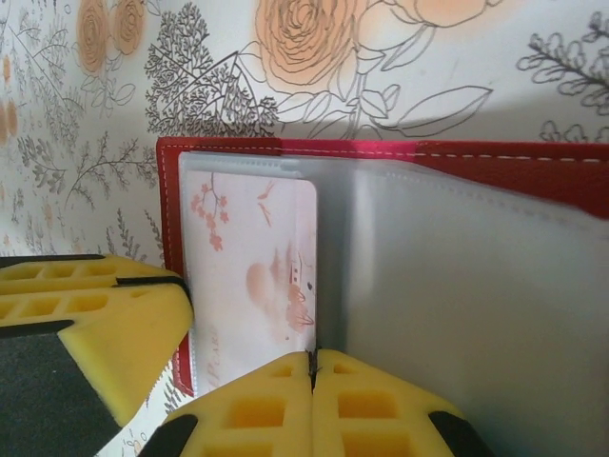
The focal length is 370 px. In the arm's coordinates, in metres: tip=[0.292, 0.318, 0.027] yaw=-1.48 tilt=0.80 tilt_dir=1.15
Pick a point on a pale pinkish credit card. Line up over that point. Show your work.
Pale pinkish credit card: at (250, 226)
Spot straight below the gripper: (344, 352)
Error right in the picture ≈ -0.018 m
Error up in the picture ≈ 0.036 m
Picture right, in the arm's axes = (cos(yaw), sin(yaw)) = (cos(-1.48), sin(-1.48)) = (0.091, -0.996)
Picture up, in the arm's axes = (-sin(yaw), cos(yaw)) = (0.996, 0.091)
Move = error right · picture right + error up · picture up = -0.018 · (0.091, -0.996) + 0.036 · (0.996, 0.091) = (0.034, 0.021) m
Target = tip + move = (0.292, 0.318) + (0.034, 0.021) = (0.326, 0.339) m
Length of the move = √(0.034² + 0.021²) = 0.040 m
Lined up already (within 0.02 m)? 0.040 ≥ 0.02, so no
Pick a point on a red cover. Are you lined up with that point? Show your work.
Red cover: at (567, 173)
Spot straight below the gripper: (344, 352)
Error right in the picture ≈ 0.050 m
Error up in the picture ≈ 0.047 m
Picture right, in the arm's axes = (cos(yaw), sin(yaw)) = (cos(-1.48), sin(-1.48)) = (0.091, -0.996)
Picture up, in the arm's axes = (-sin(yaw), cos(yaw)) = (0.996, 0.091)
Move = error right · picture right + error up · picture up = 0.050 · (0.091, -0.996) + 0.047 · (0.996, 0.091) = (0.051, -0.046) m
Target = tip + move = (0.292, 0.318) + (0.051, -0.046) = (0.343, 0.272) m
Length of the move = √(0.051² + (-0.046)²) = 0.069 m
Lined up (within 0.02 m)? 0.069 ≥ 0.02, so no
